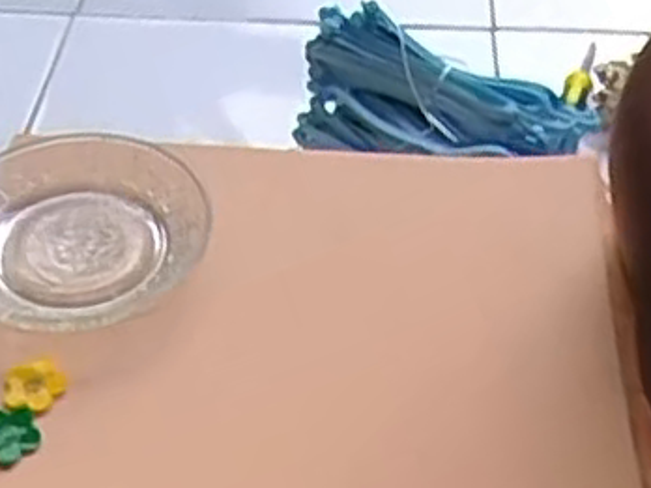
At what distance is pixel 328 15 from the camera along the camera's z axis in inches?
32.05

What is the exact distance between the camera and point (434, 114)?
0.82 m

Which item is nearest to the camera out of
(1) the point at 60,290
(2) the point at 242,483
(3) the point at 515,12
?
(2) the point at 242,483

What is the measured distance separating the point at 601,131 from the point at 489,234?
395 mm

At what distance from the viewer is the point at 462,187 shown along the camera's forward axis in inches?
19.88

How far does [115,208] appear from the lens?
0.48 metres

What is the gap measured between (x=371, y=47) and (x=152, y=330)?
44.6cm

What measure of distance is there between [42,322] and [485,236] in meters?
0.19

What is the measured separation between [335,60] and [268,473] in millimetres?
473

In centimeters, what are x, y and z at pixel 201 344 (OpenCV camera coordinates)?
(-4.8, 3.9, 43.4)

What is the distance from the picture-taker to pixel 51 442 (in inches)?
15.98

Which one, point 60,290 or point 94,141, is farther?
point 94,141

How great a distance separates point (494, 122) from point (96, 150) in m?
0.40

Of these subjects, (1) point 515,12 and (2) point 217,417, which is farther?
(1) point 515,12

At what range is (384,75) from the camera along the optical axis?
2.711 feet

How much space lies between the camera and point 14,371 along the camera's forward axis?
0.42 m

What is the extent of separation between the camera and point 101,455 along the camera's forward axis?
15.98 inches

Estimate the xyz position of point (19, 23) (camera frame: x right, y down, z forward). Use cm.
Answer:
(-32.1, -23.1, 113.4)

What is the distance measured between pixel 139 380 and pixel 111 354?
15 mm

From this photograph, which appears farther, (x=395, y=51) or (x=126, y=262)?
(x=395, y=51)

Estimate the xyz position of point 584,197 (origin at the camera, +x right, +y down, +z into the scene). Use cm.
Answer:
(11.2, -2.1, 49.7)

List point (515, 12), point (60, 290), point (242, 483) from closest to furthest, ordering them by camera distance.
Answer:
point (242, 483) < point (60, 290) < point (515, 12)

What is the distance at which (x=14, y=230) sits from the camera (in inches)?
18.28
